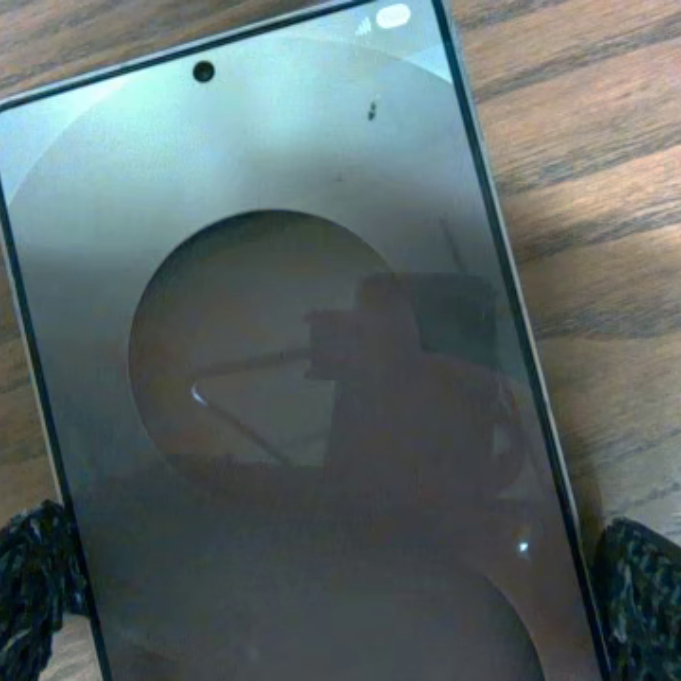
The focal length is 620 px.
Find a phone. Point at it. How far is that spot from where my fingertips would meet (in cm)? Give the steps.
Where the fingertips would meet: pixel (329, 558), depth ≈ 9.5 cm
Phone: pixel (307, 456), depth ≈ 9.9 cm
Ahead = object depth − fingertip depth = 9.9 − 9.5 = 0.4 cm
Right of the fingertips ≈ -0.4 cm
Down from the fingertips ≈ -1.5 cm
Distance = √(ahead² + right² + down²) = √(0.4² + (-0.4)² + (-1.5)²) = 1.6 cm
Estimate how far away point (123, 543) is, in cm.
10.0
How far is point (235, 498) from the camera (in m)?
0.099
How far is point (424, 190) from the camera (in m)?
0.099
